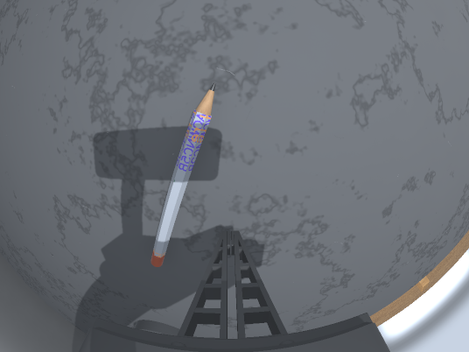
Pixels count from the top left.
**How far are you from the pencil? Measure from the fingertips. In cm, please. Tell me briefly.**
I'd put it at 5.1 centimetres.

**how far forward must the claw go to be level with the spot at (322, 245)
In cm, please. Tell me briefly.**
It's 0.9 centimetres.

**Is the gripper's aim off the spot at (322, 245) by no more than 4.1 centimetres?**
no

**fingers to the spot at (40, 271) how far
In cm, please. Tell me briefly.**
Around 38.7 centimetres, I'd say.

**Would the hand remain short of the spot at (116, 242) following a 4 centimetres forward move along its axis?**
no

